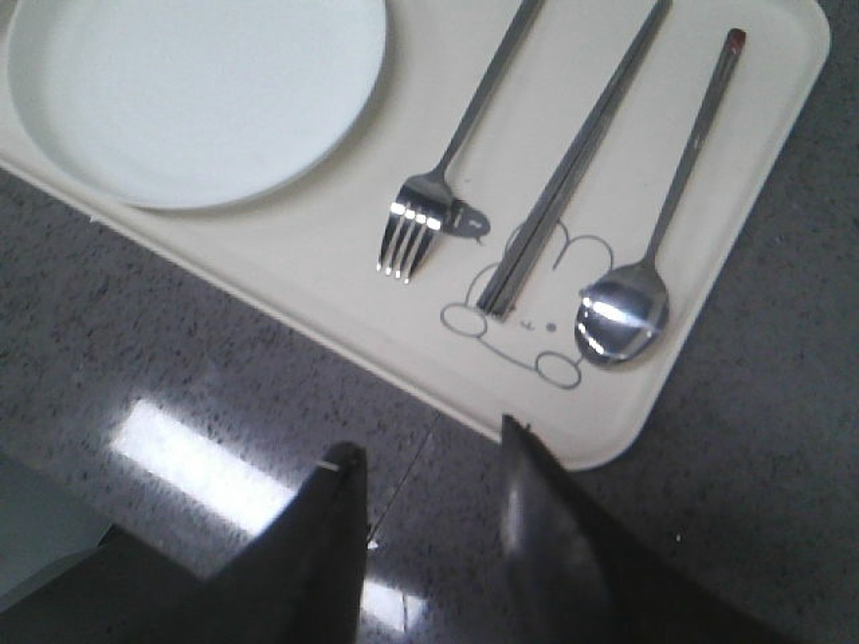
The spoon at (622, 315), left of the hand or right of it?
right

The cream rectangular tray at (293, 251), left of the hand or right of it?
left

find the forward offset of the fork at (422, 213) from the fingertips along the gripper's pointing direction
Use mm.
195 mm

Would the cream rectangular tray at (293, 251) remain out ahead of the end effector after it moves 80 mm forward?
yep

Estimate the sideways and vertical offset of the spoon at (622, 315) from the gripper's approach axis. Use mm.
80 mm right, 32 mm down

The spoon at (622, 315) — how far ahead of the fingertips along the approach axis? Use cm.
16.5 cm

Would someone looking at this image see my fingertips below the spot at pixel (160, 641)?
nope

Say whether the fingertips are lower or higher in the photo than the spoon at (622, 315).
lower

